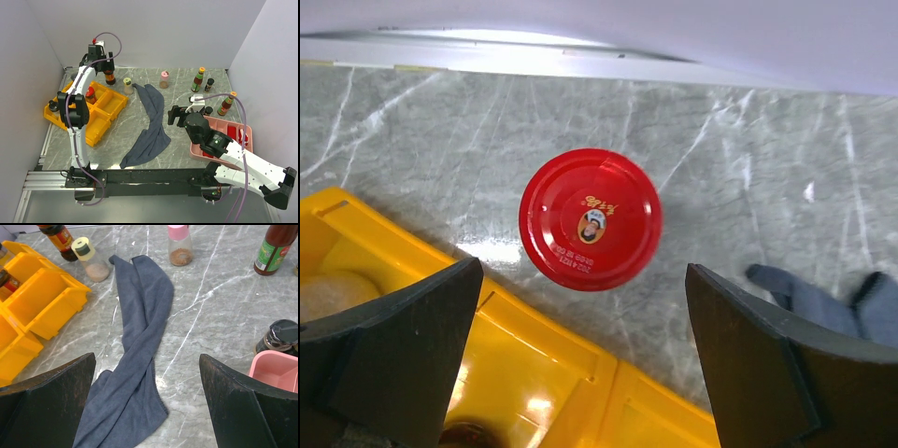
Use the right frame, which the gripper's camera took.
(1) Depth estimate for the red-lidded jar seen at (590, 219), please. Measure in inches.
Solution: ~6.4 inches
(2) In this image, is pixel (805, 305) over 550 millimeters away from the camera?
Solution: no
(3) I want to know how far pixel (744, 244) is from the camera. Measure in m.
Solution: ~0.311 meters
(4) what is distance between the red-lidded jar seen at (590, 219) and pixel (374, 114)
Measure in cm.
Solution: ~23.2 centimeters
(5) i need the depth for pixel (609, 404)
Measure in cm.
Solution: ~23.8 centimeters
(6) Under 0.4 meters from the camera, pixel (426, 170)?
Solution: yes
